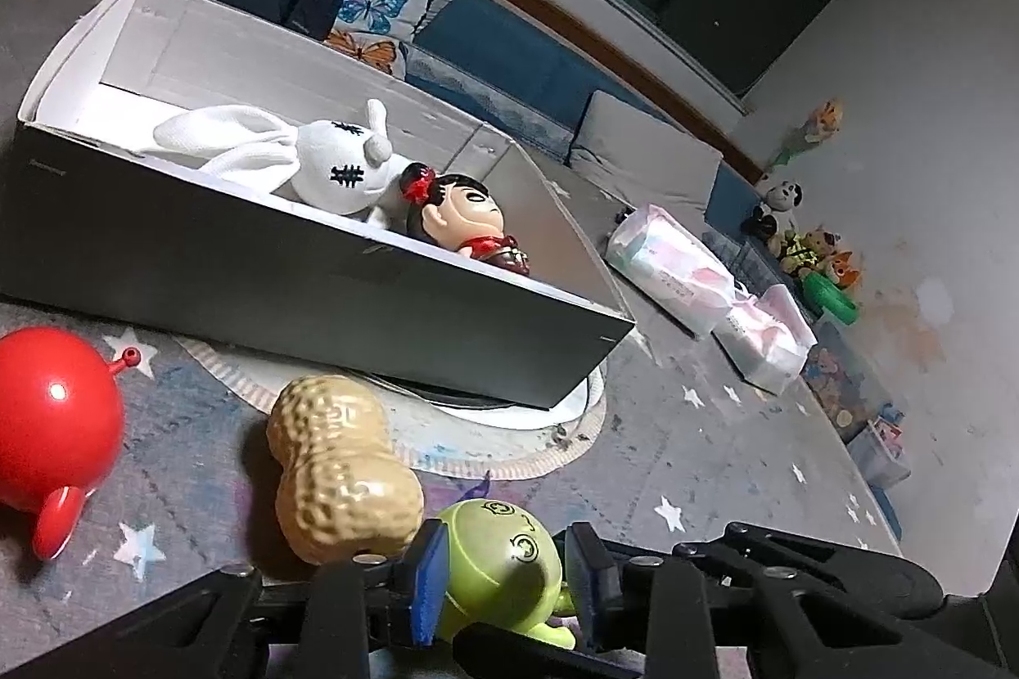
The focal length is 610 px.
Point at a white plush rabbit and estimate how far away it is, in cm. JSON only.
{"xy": [316, 157], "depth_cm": 27.9}
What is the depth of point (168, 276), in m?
0.182
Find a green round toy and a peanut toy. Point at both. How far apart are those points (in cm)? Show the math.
Green round toy: at (500, 570), depth: about 16.1 cm
Peanut toy: at (340, 468), depth: about 16.8 cm
Difference across the image: about 5.3 cm
Depth difference = 16.8 - 16.1 = 0.7 cm
Straight-line distance = sqrt(difference across the image^2 + depth difference^2) = sqrt(5.3^2 + 0.7^2) = 5.3 cm
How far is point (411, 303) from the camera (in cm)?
23.3
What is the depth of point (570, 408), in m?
0.345
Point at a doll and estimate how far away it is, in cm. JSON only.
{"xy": [471, 222], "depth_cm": 31.5}
